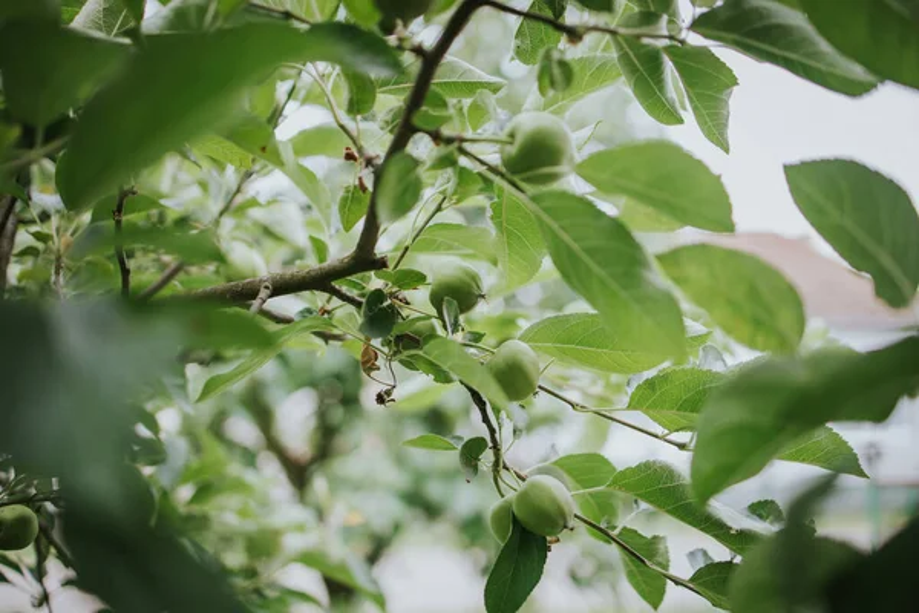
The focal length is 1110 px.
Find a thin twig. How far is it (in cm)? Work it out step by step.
Location: (613, 419)
Opposite edges: (539, 388), (685, 448)
Span in pixels = √((685 − 539)² + (448 − 388)²) = 158 px
True span ≈ 6.6 cm
Distance from the camera = focal length × true span ÷ span in pixels = 1110 × 6.6 ÷ 158 = 46.4 cm
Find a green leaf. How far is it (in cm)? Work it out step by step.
Location: (189, 97)
Opposite edges: (60, 164), (351, 26)
Span in pixels = √((351 − 60)² + (164 − 26)²) = 322 px
True span ≈ 8.4 cm
Distance from the camera = focal length × true span ÷ span in pixels = 1110 × 8.4 ÷ 322 = 29.0 cm
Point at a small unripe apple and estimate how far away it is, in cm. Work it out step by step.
Location: (538, 149)
Opposite edges: (513, 118), (561, 178)
Span in pixels = √((561 − 513)² + (178 − 118)²) = 77 px
True span ≈ 2.6 cm
Distance from the camera = focal length × true span ÷ span in pixels = 1110 × 2.6 ÷ 77 = 37.5 cm
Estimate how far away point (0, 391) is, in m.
0.263
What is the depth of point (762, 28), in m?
0.378
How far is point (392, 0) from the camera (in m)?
0.367
